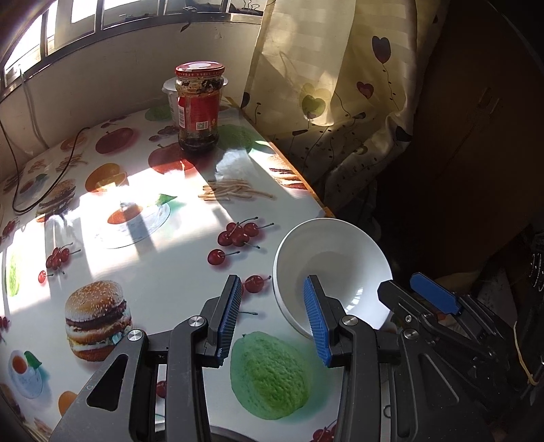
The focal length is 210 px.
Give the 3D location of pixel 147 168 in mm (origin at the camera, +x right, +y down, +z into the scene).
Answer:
(-179, -86, 257)

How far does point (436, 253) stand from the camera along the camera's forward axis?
0.68 metres

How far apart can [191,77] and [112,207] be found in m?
0.19

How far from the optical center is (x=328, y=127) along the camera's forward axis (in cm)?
39.8

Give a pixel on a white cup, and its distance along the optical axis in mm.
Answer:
(169, 95), 264 mm

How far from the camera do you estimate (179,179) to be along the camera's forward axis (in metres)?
0.26

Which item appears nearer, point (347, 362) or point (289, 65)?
point (347, 362)

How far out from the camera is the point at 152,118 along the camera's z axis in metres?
0.34

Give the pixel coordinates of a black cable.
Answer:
(57, 180)

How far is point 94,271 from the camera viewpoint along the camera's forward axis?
16.4 cm

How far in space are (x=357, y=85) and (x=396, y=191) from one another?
1.685ft

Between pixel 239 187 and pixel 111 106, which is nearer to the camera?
pixel 239 187

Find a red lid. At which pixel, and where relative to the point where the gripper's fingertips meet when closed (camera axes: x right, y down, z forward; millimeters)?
(199,69), offset (-85, -225, 57)

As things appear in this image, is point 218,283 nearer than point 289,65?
Yes

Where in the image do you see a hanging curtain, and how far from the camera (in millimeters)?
(340, 101), 376 millimeters

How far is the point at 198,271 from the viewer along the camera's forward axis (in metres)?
0.20

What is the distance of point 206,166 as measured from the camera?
0.28 meters

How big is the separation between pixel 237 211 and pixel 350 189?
0.33 m

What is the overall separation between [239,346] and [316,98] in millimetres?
414

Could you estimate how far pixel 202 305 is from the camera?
0.585 feet

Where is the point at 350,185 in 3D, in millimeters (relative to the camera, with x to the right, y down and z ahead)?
(189, -99, 458)
